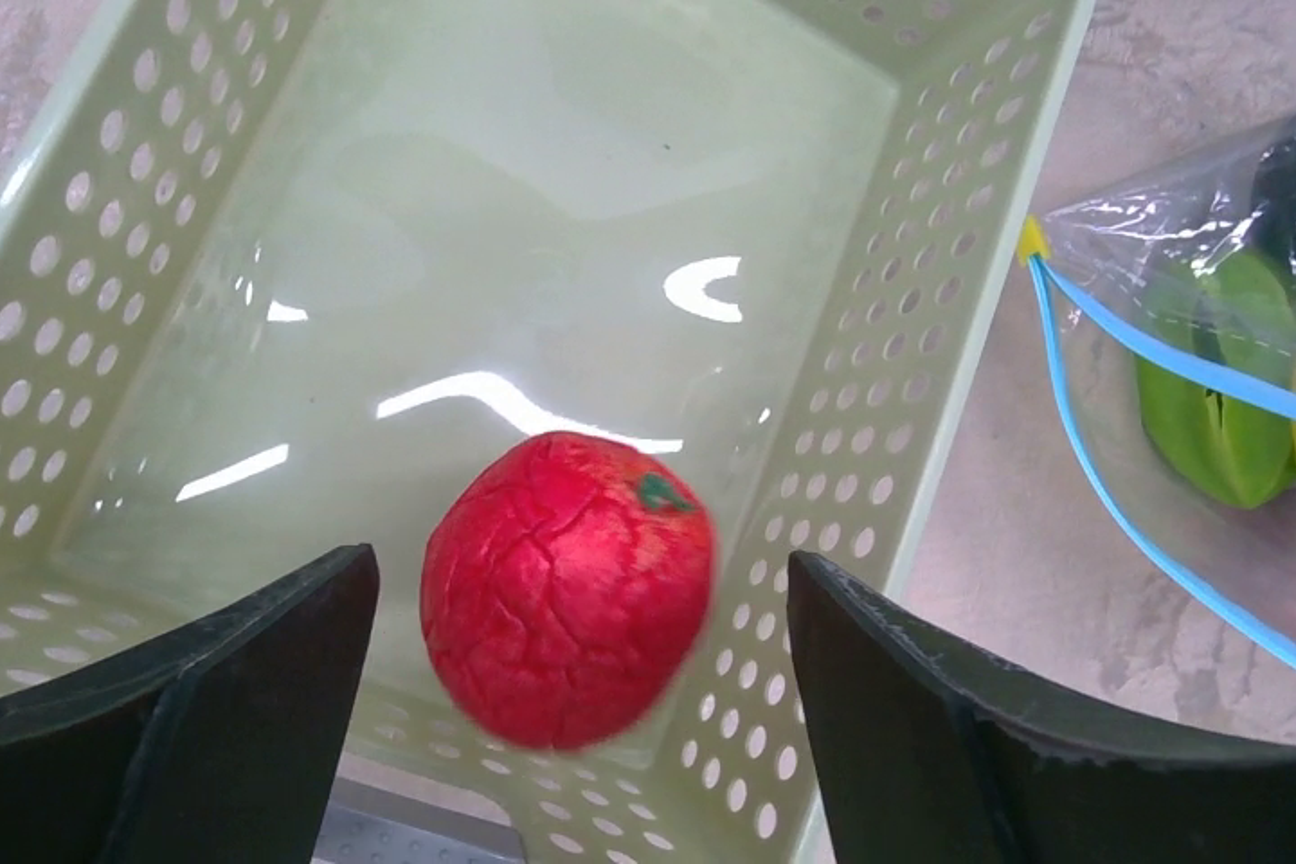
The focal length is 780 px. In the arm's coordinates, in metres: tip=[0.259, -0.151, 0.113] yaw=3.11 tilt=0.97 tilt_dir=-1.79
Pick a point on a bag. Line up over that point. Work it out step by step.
Bag: at (1199, 269)
Spot straight below the gripper: (511, 545)
Gap right in the picture: about 0.252 m
Gap up in the picture: about 0.102 m
Picture right, in the arm's axes = (cos(yaw), sin(yaw)) = (cos(3.11), sin(3.11)) = (-1.000, 0.032)
Picture up, in the arm's axes = (-sin(yaw), cos(yaw)) = (-0.032, -1.000)
Move = gap right * picture right + gap up * picture up = 0.252 * (-1.000, 0.032) + 0.102 * (-0.032, -1.000) = (-0.255, -0.094) m
New position = tip + move = (0.259, -0.151) + (-0.255, -0.094) = (0.004, -0.245) m
Length of the move = sqrt((-0.255)^2 + (-0.094)^2) = 0.272 m
Already lined up (within 0.02 m)? 0.272 >= 0.02, so no
